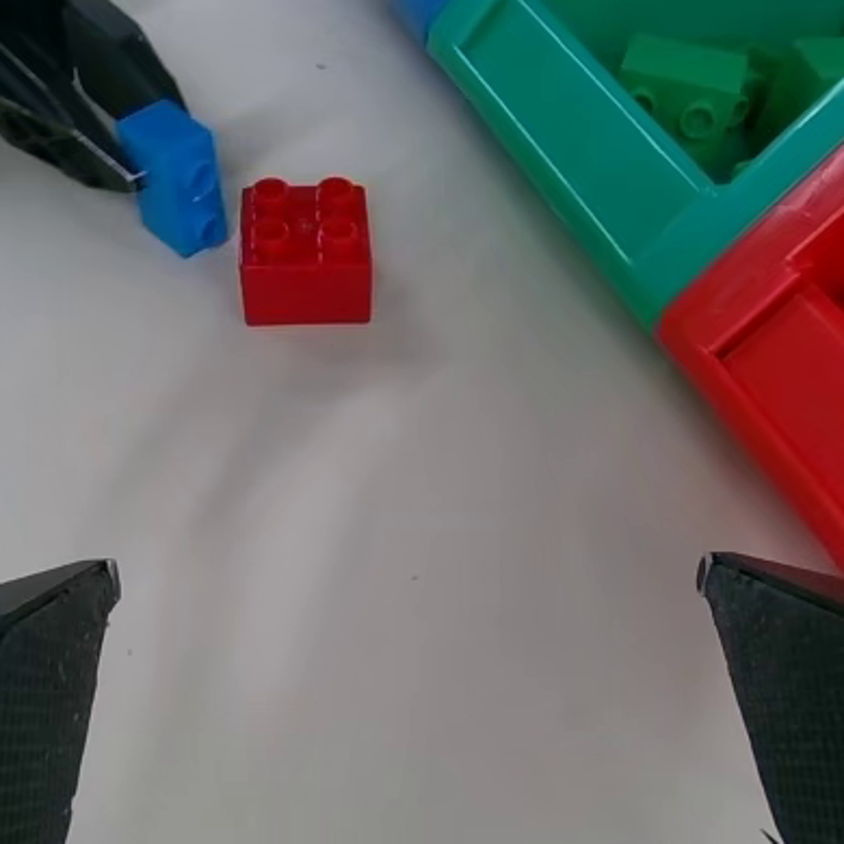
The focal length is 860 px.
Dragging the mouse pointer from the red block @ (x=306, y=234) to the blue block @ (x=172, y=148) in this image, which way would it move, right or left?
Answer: left
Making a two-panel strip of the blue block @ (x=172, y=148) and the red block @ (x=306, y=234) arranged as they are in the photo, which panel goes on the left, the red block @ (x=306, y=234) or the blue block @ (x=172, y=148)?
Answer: the blue block
